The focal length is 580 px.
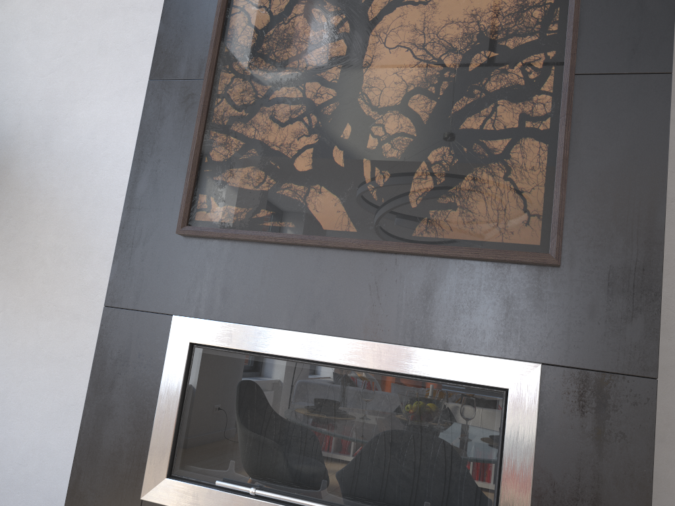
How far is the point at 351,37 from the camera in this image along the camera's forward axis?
1.67 meters

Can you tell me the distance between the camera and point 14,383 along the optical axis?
7.21ft

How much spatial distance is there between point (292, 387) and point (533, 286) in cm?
67

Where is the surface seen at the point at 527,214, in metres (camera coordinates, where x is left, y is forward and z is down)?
(-0.47, 1.44, -0.09)

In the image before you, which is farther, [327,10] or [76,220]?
[76,220]

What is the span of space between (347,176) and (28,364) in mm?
1471

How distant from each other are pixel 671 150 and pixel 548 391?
0.84m

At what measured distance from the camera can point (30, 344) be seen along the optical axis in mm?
2210

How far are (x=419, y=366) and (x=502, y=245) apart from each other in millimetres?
364

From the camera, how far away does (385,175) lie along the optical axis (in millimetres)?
1565

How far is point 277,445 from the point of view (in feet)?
5.05

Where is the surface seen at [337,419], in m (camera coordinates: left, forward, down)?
(0.00, 1.51, 0.43)

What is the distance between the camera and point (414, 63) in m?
1.60

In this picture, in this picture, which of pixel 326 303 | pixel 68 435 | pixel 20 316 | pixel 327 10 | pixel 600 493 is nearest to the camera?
pixel 600 493

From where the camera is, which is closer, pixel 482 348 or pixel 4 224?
pixel 482 348

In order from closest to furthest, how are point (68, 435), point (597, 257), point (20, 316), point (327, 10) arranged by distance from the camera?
point (597, 257)
point (327, 10)
point (68, 435)
point (20, 316)

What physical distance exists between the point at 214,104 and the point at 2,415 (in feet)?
4.71

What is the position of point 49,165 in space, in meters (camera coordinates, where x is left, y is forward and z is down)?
(1.16, 2.35, -0.35)

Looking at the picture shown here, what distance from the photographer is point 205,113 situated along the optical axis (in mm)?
1764

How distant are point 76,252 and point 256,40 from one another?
3.58 ft

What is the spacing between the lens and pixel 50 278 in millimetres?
2241

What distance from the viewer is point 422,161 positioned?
60.8 inches
